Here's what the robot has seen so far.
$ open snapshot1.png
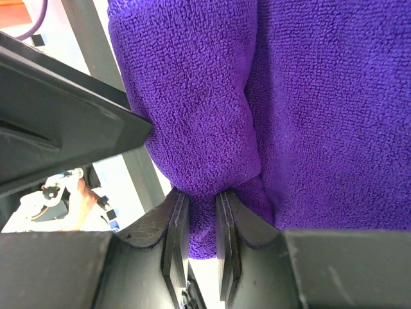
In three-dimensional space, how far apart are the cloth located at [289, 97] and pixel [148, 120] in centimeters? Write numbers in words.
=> six centimetres
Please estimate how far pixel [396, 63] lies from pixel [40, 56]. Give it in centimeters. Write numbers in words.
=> sixteen centimetres
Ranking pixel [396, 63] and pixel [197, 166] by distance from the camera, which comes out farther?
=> pixel [197, 166]
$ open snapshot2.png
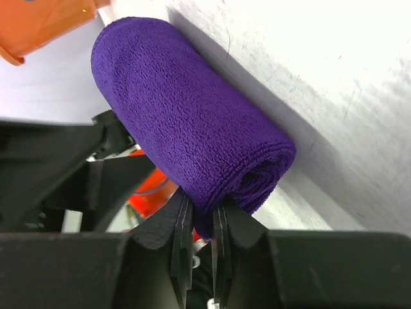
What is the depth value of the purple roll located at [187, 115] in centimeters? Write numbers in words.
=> twelve centimetres
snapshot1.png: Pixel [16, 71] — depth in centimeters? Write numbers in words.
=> eight centimetres
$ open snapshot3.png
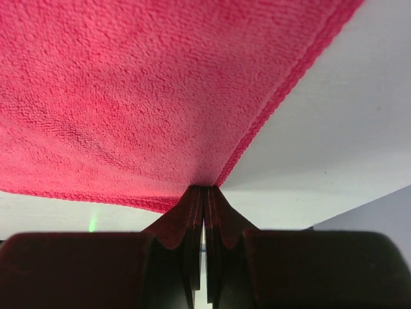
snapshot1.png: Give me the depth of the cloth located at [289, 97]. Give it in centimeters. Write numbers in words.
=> ten centimetres
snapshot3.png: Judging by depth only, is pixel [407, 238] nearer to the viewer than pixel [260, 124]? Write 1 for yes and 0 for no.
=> 0
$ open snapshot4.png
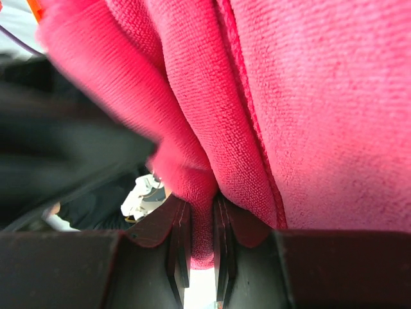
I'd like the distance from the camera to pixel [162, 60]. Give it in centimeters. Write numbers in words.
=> ten centimetres
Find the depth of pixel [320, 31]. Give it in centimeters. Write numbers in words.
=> six centimetres
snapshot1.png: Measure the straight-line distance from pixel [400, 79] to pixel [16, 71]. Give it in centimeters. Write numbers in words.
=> twelve centimetres
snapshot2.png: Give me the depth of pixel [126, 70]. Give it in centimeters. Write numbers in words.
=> fifteen centimetres
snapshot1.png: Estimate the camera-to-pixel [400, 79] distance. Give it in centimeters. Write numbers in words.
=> eight centimetres
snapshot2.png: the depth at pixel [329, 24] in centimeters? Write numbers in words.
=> seven centimetres
